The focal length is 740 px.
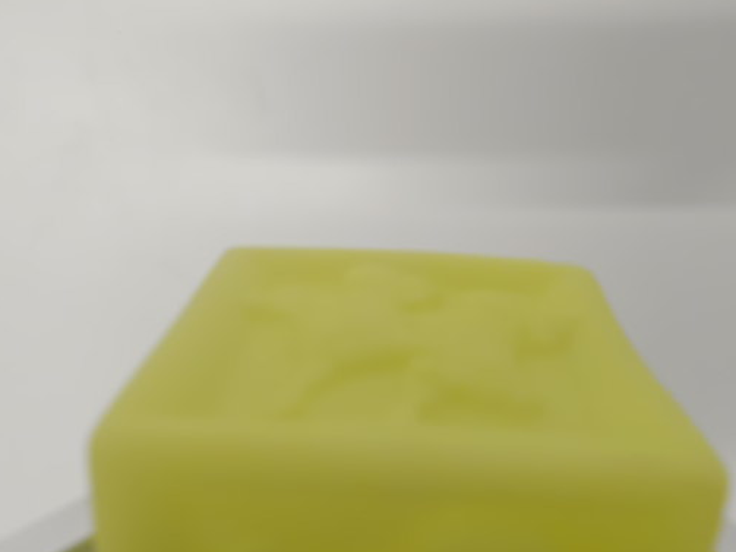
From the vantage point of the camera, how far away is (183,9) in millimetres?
263

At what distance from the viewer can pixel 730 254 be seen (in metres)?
0.284

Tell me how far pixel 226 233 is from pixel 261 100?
0.175ft

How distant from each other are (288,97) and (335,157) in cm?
2.8

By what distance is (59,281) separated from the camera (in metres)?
0.301

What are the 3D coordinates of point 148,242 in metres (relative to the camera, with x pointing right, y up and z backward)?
(-0.085, 0.013, -0.293)

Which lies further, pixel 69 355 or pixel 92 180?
pixel 69 355

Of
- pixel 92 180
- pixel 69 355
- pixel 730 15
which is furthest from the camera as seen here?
pixel 69 355

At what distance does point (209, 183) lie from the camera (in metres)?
0.284

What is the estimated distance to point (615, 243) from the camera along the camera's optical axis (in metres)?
0.284

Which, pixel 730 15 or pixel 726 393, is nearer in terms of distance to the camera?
pixel 730 15

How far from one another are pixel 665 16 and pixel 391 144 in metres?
0.107

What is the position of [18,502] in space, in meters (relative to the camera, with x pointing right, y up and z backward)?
(-0.152, -0.099, -0.337)

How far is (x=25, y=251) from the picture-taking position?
29.7 centimetres

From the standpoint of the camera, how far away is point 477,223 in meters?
0.284

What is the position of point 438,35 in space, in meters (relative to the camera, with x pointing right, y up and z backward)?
(0.025, 0.086, -0.261)

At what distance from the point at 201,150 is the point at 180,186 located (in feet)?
0.055

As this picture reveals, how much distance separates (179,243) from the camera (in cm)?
29.3

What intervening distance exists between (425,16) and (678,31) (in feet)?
0.295

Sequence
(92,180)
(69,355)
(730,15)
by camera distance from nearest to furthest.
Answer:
(730,15)
(92,180)
(69,355)

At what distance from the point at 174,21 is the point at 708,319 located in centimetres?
23.3

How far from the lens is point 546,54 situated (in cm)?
26.2

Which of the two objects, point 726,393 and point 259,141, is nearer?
point 259,141
